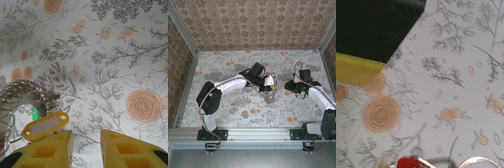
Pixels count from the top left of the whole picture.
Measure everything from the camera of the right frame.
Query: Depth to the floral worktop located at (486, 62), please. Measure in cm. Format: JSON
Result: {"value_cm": 28.2}
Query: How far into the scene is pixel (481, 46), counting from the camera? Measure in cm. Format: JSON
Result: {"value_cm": 29.5}
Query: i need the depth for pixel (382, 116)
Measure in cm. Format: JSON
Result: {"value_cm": 25.9}
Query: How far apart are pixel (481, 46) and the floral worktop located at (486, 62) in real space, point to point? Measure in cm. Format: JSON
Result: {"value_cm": 2.3}
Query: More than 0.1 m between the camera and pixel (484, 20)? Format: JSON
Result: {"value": true}
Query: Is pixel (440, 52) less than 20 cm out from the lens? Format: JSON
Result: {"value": false}
